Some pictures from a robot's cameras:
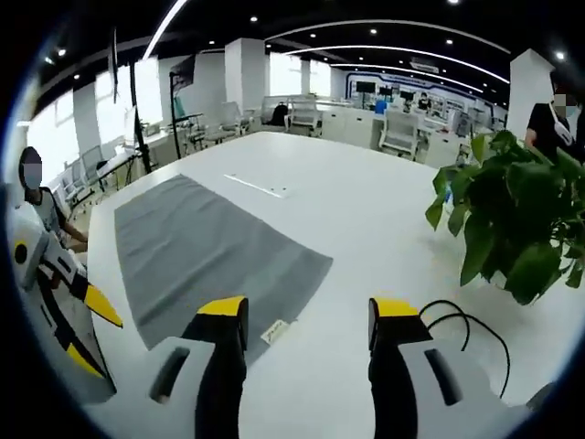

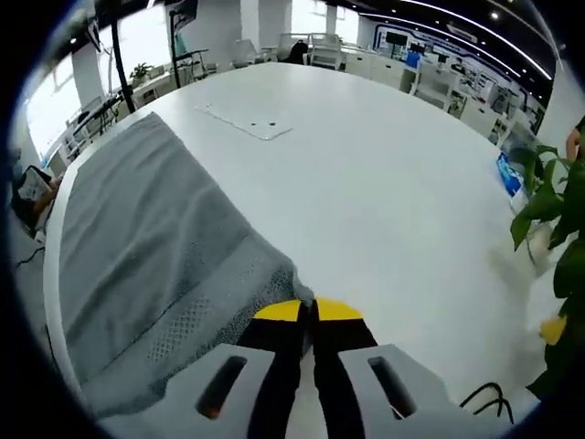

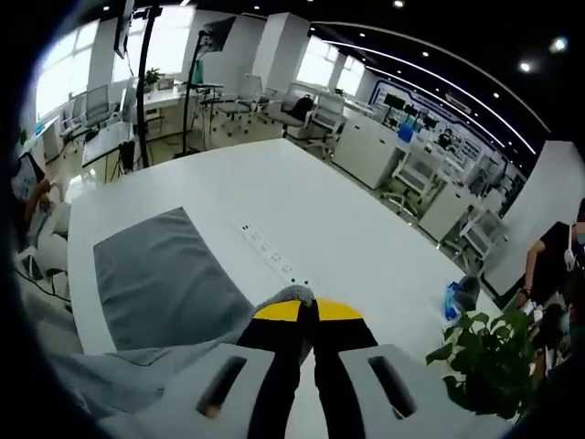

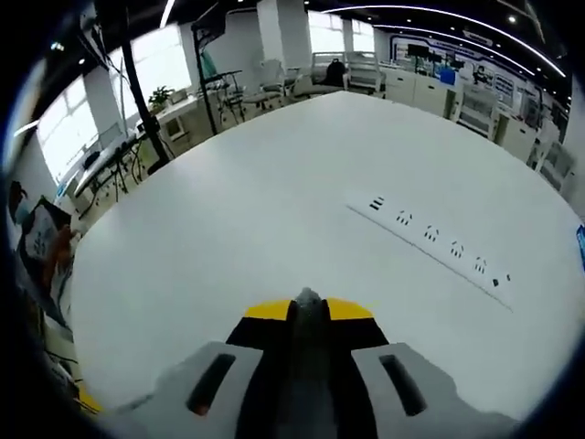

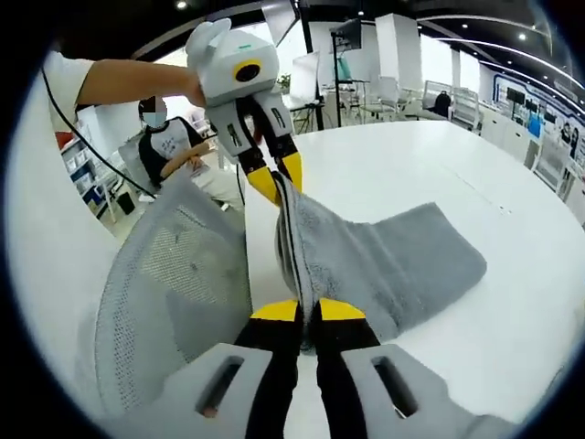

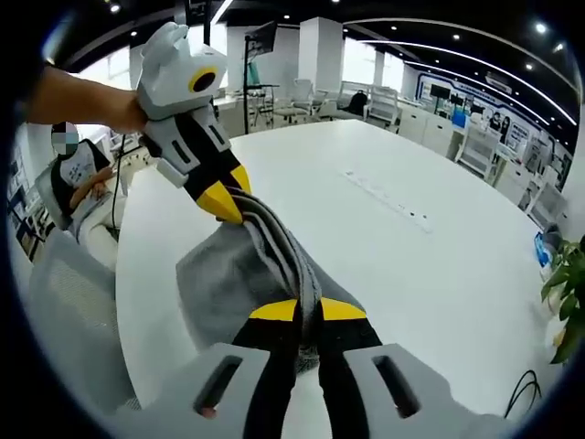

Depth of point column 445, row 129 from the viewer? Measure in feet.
5.8 feet.
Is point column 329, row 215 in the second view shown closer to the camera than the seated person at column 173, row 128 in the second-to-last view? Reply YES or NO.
YES.
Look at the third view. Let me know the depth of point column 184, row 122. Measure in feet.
5.1 feet.
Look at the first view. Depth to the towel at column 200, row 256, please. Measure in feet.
1.1 feet.
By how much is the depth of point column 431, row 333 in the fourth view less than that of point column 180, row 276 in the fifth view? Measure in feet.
0.3 feet.
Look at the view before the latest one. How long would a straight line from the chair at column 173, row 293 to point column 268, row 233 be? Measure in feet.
0.7 feet.
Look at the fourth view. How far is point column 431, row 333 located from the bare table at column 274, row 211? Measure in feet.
0.8 feet.
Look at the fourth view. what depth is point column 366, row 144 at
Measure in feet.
1.2 feet.
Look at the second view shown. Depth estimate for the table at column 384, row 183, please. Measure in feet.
0.7 feet.
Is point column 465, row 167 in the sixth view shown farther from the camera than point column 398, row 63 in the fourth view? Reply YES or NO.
NO.
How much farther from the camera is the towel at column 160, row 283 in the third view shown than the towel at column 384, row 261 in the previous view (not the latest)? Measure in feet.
0.2 feet.
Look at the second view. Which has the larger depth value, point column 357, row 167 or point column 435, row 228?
Point column 357, row 167.
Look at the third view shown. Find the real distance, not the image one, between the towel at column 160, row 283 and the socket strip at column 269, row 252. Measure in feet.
1.0 feet.
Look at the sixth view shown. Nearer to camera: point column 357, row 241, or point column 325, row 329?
Point column 325, row 329.
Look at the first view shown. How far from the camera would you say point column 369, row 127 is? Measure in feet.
7.6 feet.
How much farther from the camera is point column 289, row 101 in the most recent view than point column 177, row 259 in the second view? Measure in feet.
9.8 feet.
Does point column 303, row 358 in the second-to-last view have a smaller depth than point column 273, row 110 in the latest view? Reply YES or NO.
YES.
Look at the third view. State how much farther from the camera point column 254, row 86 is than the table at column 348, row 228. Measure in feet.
6.9 feet.
